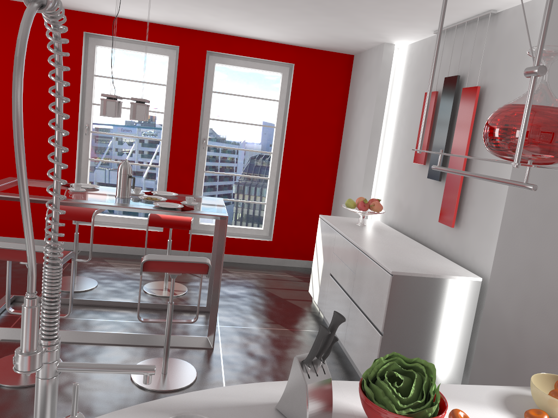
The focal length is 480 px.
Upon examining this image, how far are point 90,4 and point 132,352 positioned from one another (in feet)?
11.1

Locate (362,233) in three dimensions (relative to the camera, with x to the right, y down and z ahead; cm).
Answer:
(69, 20, 401)

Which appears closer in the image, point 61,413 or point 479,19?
point 61,413

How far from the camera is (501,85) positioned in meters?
3.15

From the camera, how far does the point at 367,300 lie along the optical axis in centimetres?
326

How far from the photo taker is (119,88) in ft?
17.7

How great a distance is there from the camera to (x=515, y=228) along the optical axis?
8.44ft

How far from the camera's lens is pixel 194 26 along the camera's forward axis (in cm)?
512

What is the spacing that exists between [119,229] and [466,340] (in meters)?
3.96

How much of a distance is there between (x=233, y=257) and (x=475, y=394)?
442cm

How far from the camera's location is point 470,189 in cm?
339

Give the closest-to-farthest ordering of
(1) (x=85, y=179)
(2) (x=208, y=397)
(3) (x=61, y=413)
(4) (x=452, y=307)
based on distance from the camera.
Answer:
(2) (x=208, y=397) → (3) (x=61, y=413) → (4) (x=452, y=307) → (1) (x=85, y=179)

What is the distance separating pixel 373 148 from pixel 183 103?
2.18m

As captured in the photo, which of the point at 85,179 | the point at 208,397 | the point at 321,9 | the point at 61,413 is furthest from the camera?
the point at 85,179

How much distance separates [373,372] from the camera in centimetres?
128

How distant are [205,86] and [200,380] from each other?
3.53 metres

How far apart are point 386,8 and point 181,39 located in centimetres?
260

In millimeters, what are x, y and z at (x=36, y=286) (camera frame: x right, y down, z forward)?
(-2155, 691, 4300)

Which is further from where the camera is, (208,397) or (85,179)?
(85,179)

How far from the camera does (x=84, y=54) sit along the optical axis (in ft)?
17.2

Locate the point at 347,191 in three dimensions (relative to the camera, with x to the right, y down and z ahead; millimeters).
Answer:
(765, -192, 5408)

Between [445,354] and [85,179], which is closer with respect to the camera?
[445,354]

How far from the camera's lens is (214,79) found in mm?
5553
